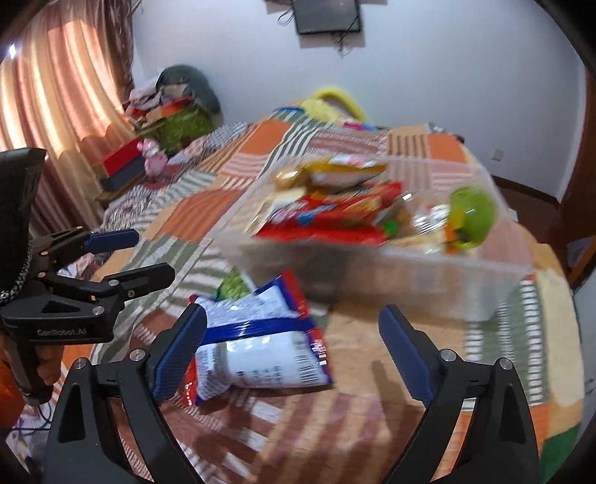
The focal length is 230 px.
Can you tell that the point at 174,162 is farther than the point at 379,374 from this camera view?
Yes

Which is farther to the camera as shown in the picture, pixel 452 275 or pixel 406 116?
pixel 406 116

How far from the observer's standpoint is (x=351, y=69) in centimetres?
108.3

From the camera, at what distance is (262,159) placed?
0.60 m

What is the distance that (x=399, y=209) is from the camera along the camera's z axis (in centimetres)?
18.5

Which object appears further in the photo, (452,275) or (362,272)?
(362,272)

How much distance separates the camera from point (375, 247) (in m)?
0.12

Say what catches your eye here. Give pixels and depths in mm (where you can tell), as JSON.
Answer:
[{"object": "green packet", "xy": [232, 285], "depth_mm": 201}, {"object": "bedspread", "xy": [208, 194], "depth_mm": 454}, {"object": "green round cup", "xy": [471, 218], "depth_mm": 141}, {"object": "red packet", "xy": [335, 220], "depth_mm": 138}, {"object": "clear plastic bin", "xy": [428, 276]}]

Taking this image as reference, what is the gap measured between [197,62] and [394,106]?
1.49 metres

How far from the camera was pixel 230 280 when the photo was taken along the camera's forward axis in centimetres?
20.5

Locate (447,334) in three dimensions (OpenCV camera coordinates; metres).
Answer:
(0.125, 0.070, 0.144)

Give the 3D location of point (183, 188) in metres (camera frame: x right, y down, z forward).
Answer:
(-0.292, -0.159, 0.559)

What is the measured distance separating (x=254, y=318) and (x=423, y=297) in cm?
12.1

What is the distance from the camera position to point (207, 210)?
1.232 feet

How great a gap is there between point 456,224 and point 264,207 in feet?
0.59

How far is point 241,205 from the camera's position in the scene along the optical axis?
212 mm

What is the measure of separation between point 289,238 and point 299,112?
74.1 cm

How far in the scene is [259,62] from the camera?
1192 millimetres
